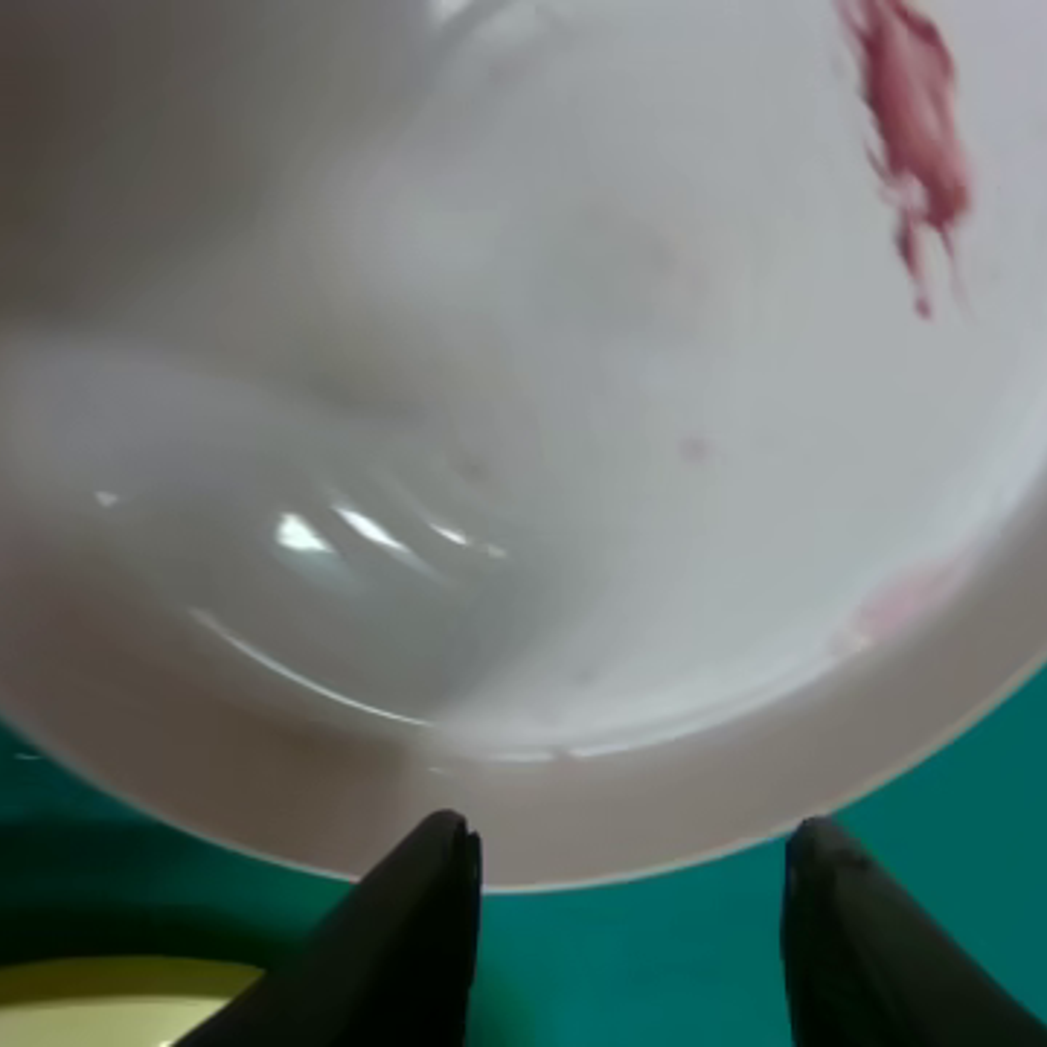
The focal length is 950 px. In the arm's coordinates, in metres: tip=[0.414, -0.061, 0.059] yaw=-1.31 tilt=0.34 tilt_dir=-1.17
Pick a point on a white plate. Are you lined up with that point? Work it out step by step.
White plate: pixel (574, 437)
Spot straight below the gripper: (503, 603)
Offset right in the picture ≈ 0.012 m
Offset up in the picture ≈ 0.026 m
Picture right, in the arm's axes = (cos(yaw), sin(yaw)) = (cos(-1.31), sin(-1.31)) = (0.258, -0.966)
Picture up, in the arm's axes = (-sin(yaw), cos(yaw)) = (0.966, 0.258)
Move = offset right × picture right + offset up × picture up = 0.012 × (0.258, -0.966) + 0.026 × (0.966, 0.258) = (0.028, -0.005) m
Target = tip + move = (0.414, -0.061) + (0.028, -0.005) = (0.442, -0.066) m
Distance to move = √(0.028² + (-0.005)²) = 0.028 m
Lined up (within 0.02 m)? 0.028 ≥ 0.02, so no
